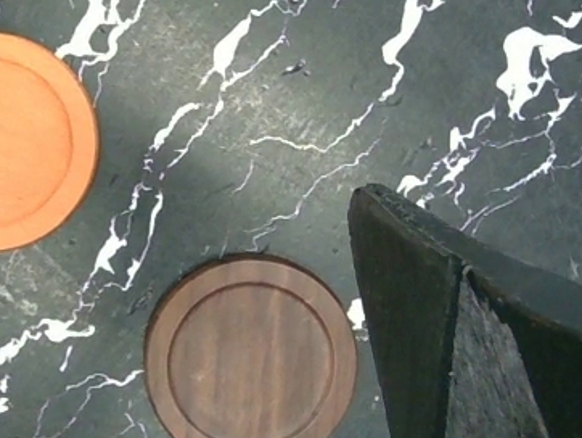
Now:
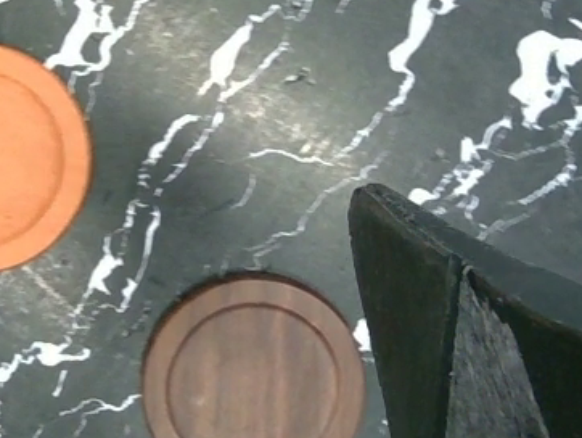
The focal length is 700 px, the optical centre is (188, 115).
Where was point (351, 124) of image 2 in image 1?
[345, 114]
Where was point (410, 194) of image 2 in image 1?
[402, 182]
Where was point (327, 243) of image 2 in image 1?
[321, 227]
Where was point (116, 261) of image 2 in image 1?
[121, 242]
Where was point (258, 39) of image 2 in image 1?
[257, 32]
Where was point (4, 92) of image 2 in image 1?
[16, 79]
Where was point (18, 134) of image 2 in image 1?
[29, 119]
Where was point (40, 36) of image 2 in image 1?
[52, 27]
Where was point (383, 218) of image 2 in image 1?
on the gripper
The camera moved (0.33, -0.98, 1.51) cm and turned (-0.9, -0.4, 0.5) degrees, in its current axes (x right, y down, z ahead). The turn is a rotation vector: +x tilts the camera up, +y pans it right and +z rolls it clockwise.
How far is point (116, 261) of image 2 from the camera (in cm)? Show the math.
Same point in image 1: (121, 242)
Lens distortion: small
Without the rotation = (121, 242) rotated by (0.9, 0.4, -0.5) degrees = (127, 231)
Shift in y = 231 - 261 = -30 px
Pixels from centre = 231 - 115 = 116 px
Depth = (focal length · move down - pixels from centre · move ahead) / shift = (700 · (-0.98) - 116 · 1.51) / (-30) = (-686 - 175.16) / (-30) = -861.16 / (-30) = 28.7 cm
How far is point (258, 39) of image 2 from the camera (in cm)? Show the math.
Same point in image 1: (257, 32)
Lens distortion: small
Without the rotation = (257, 32) rotated by (0.9, 0.4, -0.5) degrees = (261, 20)
Shift in y = 20 - 39 = -19 px
Pixels from centre = 20 - 115 = -95 px
Depth = (focal length · move down - pixels from centre · move ahead) / shift = (700 · (-0.98) - (-95) · 1.51) / (-19) = (-686 - (-143.45)) / (-19) = -542.55 / (-19) = 28.6 cm
